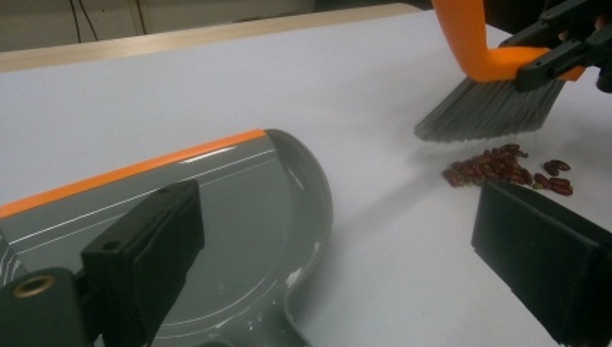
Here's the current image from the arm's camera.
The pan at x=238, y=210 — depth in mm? 206 mm
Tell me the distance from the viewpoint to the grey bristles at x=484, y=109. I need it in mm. 251 mm
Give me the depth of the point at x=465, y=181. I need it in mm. 255 mm
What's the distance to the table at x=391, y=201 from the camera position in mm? 231 mm
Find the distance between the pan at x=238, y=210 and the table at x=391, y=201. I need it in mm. 110 mm
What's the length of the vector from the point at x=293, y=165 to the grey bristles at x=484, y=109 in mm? 161 mm
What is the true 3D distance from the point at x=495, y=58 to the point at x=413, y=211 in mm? 119 mm
